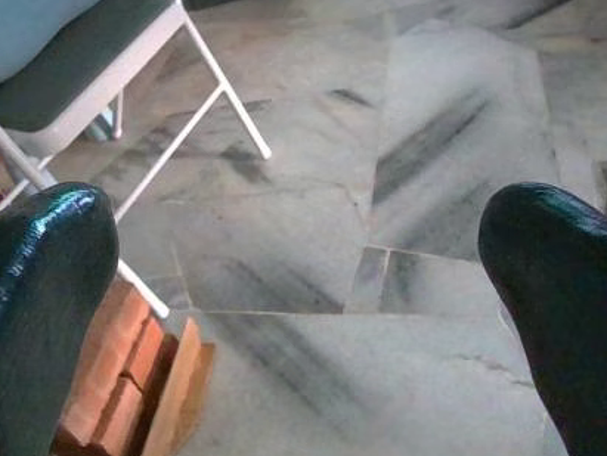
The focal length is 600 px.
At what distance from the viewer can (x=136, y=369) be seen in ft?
2.73

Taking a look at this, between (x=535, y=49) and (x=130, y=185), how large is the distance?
0.91 meters

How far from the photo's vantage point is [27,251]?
7.1 centimetres

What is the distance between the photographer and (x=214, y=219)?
3.776 ft

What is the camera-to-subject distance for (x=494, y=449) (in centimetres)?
78.8

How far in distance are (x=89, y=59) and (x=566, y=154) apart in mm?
810

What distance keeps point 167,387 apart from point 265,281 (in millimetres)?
258

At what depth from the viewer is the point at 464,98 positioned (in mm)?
1224

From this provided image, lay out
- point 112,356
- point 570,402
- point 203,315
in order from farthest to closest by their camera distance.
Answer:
point 203,315, point 112,356, point 570,402

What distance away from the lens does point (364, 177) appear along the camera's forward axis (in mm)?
1138

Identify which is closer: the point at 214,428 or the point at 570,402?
the point at 570,402

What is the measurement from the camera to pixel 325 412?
86.2 centimetres

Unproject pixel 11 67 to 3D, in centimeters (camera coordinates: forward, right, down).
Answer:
(84.4, -42.9, -23.5)

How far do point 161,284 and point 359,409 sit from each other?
1.380ft

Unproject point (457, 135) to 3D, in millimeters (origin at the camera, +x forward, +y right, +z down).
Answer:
(1161, 291, -178)

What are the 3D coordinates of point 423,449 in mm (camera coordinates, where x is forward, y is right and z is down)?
(805, 151, 282)

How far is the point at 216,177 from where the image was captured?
122.9cm

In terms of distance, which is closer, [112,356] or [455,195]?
[112,356]

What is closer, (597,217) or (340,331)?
(597,217)

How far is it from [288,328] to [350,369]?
0.397 feet

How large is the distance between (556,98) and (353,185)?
0.43 m

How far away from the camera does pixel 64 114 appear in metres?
0.80

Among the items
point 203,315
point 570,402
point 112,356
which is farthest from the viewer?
point 203,315
